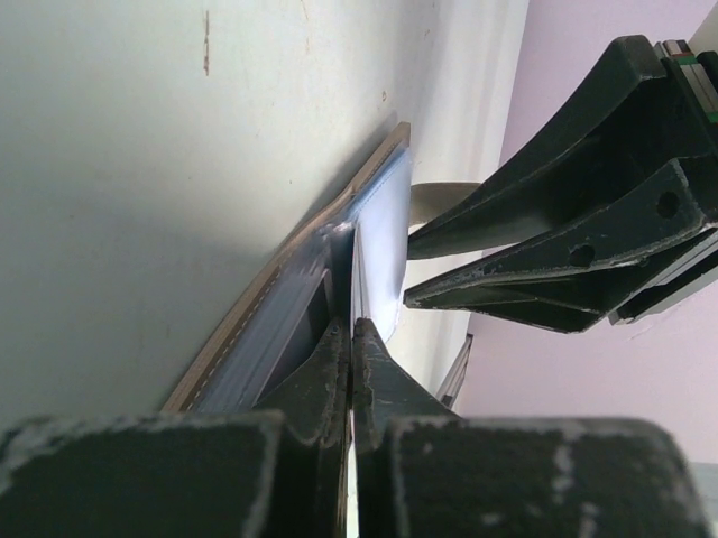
Tell me which of pixel (665, 244) and pixel (601, 34) is more distant from the lens.
(a) pixel (601, 34)
(b) pixel (665, 244)
-> a
Tell me which of pixel (306, 213) and pixel (423, 133) is more distant from the lens.
(a) pixel (306, 213)
(b) pixel (423, 133)
-> b
Tell me which of pixel (452, 327) and pixel (61, 395) is more distant from the lens.
(a) pixel (61, 395)
(b) pixel (452, 327)
-> b
Estimate the distance that separates pixel (601, 34) and pixel (61, 395).
(a) 37.6 centimetres
(b) 76.5 centimetres
(c) 18.5 centimetres
-> b
how far away is pixel (221, 389) from the camera in this shot
(a) 10.6 centimetres
(b) 6.8 centimetres
-> a
What's the spatial distance between pixel (665, 244) and pixel (423, 133)?
(a) 13.8 centimetres
(b) 7.0 centimetres
-> a
How far apart, point to point, are pixel (306, 213) and pixel (221, 389)?
(a) 3.2 centimetres
(b) 10.2 centimetres
(c) 18.2 centimetres
(d) 5.8 centimetres
-> d
